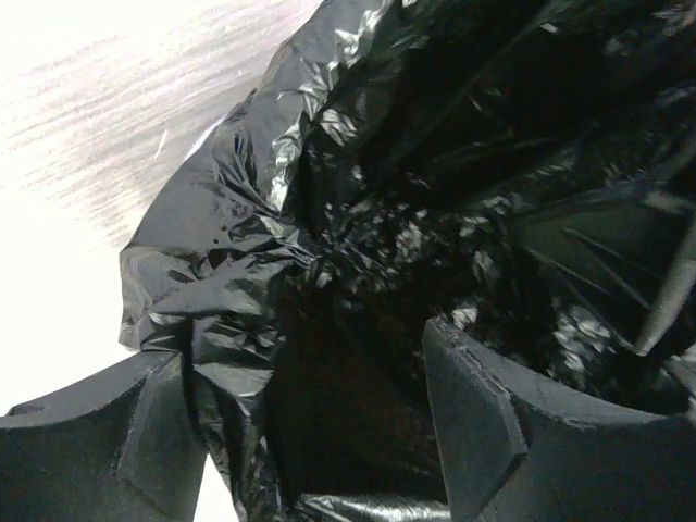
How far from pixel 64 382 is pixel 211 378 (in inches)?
14.12

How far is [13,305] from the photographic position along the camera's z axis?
37.1 centimetres

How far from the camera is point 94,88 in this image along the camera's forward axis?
368mm

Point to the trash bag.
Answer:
[360, 218]

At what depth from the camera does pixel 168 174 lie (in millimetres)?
393

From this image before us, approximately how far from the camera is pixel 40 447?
52mm

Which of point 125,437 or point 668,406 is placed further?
point 668,406

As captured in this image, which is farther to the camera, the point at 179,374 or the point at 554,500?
the point at 179,374

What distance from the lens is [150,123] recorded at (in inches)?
15.11

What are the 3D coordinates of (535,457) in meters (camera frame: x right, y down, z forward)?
(0.027, 0.028, 0.068)

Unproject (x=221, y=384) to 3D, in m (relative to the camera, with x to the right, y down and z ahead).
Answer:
(-0.030, 0.029, 0.111)

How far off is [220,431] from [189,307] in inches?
1.25

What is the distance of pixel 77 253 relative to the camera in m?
0.380

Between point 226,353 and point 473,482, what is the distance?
0.207 ft

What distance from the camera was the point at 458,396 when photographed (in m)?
0.107

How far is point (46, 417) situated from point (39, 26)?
0.402m

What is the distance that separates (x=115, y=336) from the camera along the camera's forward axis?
398 millimetres

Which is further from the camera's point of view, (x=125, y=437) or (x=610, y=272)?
(x=610, y=272)
